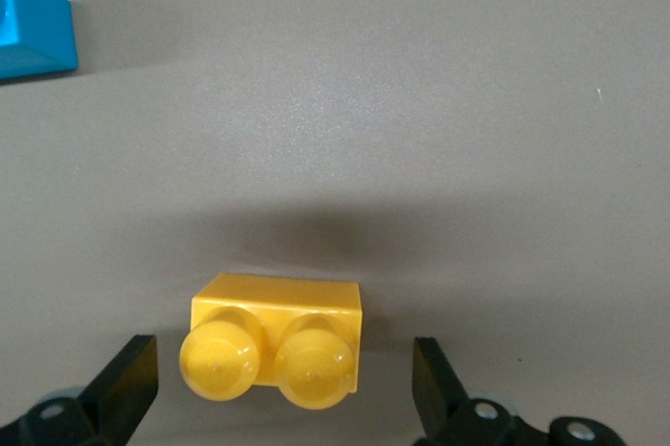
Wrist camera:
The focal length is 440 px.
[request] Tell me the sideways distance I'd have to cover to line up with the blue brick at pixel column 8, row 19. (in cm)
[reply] 9.9 centimeters left
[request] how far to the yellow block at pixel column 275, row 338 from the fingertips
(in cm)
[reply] roughly 0.6 centimeters
